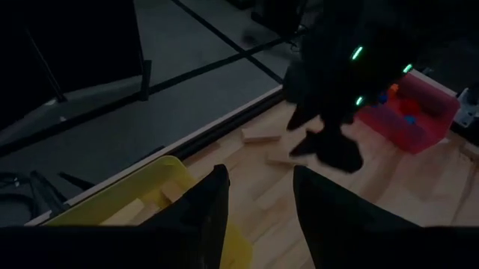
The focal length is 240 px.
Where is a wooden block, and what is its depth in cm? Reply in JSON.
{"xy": [255, 134], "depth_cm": 47.5}
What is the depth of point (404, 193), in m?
0.453
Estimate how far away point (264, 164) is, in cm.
44.5
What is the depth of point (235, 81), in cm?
190.3
